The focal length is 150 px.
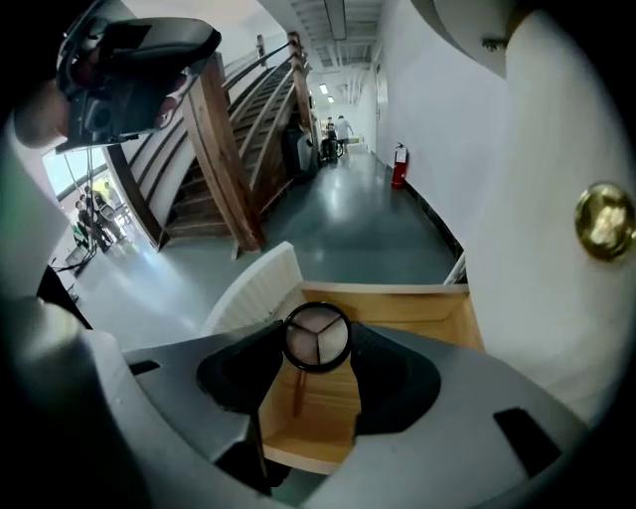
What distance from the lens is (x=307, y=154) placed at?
1.818 m

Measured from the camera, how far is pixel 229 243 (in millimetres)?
1029

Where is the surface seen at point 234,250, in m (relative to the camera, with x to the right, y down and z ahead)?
(-0.526, 0.003, 0.904)

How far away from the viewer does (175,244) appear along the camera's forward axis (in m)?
1.191

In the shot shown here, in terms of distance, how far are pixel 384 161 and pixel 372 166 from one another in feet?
0.814

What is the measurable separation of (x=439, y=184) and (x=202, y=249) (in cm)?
178.6

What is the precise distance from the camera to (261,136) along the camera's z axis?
1.166 meters

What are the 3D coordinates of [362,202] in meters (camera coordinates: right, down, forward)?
(0.424, -0.425, 1.276)

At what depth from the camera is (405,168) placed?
1291 mm

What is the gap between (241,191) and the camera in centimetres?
70.5

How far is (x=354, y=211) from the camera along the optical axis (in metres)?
1.165

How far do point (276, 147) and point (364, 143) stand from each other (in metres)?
3.483

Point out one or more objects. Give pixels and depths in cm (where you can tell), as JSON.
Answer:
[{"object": "round makeup compact", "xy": [318, 335], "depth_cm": 8.9}, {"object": "open drawer", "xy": [417, 317]}]

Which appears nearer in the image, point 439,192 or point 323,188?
point 439,192

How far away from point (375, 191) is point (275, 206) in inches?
40.00

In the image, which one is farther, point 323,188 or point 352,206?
point 323,188

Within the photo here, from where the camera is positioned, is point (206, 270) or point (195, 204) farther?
point (195, 204)

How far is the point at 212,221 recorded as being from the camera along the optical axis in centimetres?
105.5
